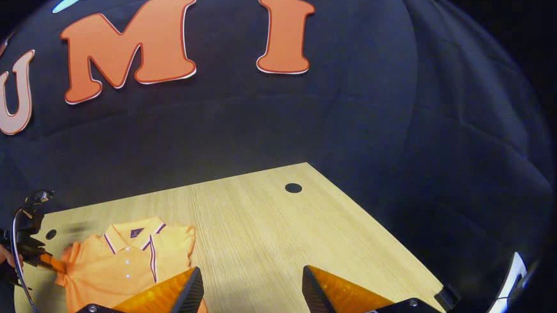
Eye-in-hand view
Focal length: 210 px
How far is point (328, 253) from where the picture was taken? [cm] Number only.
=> 38.7
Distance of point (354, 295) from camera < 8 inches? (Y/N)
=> Y
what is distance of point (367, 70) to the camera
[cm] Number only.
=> 62.3
